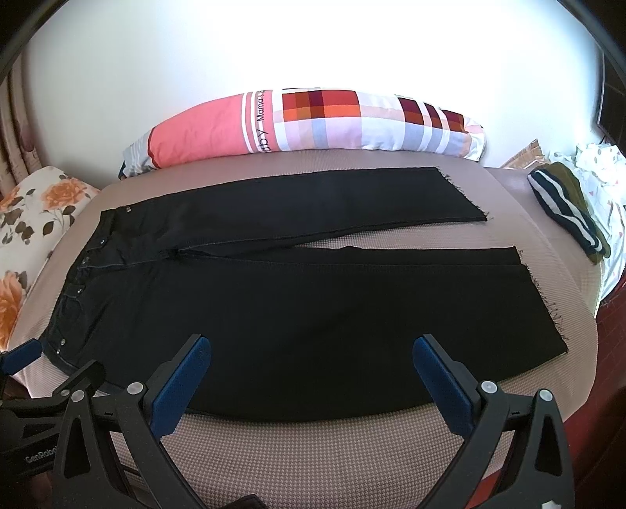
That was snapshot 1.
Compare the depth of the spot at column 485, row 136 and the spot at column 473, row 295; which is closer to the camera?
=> Between the spot at column 485, row 136 and the spot at column 473, row 295, the one that comes first in depth is the spot at column 473, row 295.
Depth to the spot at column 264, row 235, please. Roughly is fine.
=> The z-distance from the camera to the spot at column 264, row 235 is 314 mm.
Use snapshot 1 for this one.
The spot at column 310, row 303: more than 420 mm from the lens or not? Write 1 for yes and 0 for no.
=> 0
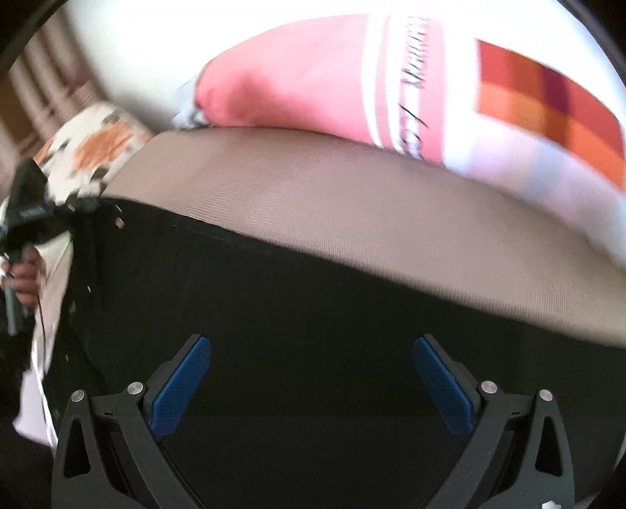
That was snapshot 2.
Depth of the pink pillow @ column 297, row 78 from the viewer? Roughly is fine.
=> Seen from the camera, the pink pillow @ column 297, row 78 lies at a depth of 199 mm.
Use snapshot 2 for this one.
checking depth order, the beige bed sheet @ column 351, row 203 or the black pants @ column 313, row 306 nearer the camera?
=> Comparing how far the beige bed sheet @ column 351, row 203 and the black pants @ column 313, row 306 are from the camera, the nearer is the black pants.
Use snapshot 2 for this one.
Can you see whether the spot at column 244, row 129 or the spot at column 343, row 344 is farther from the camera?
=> Between the spot at column 244, row 129 and the spot at column 343, row 344, the one lying at greater depth is the spot at column 244, row 129.
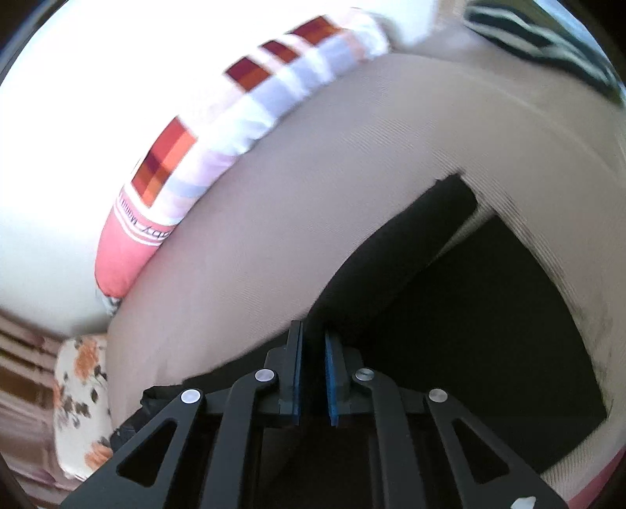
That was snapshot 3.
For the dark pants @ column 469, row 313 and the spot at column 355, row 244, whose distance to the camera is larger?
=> Depth comparison of the dark pants @ column 469, row 313 and the spot at column 355, row 244: the farther is the spot at column 355, row 244.
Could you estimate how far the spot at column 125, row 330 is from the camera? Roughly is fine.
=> The distance between the lens and the spot at column 125, row 330 is 484 mm.
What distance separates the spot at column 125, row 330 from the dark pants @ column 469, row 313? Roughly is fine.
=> The spot at column 125, row 330 and the dark pants @ column 469, row 313 are 703 mm apart.
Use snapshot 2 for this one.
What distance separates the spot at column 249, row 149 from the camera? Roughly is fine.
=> The camera sees the spot at column 249, row 149 at a depth of 284 mm.
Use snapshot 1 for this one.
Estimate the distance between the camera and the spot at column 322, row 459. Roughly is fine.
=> The spot at column 322, row 459 lies at roughly 143 mm from the camera.
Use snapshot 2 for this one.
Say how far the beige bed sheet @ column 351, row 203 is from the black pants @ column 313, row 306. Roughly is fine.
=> The Euclidean distance from the beige bed sheet @ column 351, row 203 to the black pants @ column 313, row 306 measures 98 mm.
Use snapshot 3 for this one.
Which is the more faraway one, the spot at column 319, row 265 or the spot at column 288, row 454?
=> Checking the spot at column 319, row 265 against the spot at column 288, row 454, the farther from the camera turns out to be the spot at column 319, row 265.
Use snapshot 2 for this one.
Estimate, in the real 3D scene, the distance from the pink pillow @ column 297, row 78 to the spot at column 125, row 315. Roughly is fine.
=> Straight-line distance, the pink pillow @ column 297, row 78 to the spot at column 125, row 315: 307 mm.
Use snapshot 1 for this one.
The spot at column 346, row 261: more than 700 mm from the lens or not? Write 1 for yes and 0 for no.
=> 0
